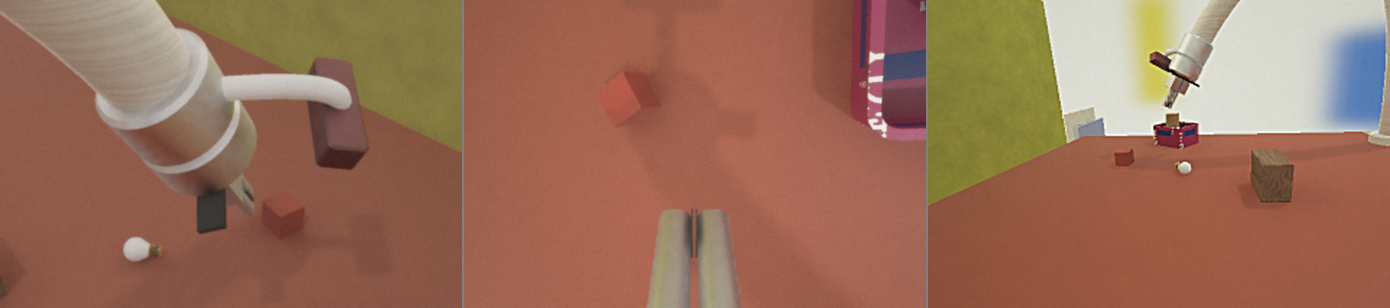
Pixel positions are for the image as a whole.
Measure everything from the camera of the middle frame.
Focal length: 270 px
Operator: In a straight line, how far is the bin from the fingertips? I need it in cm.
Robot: 16.9
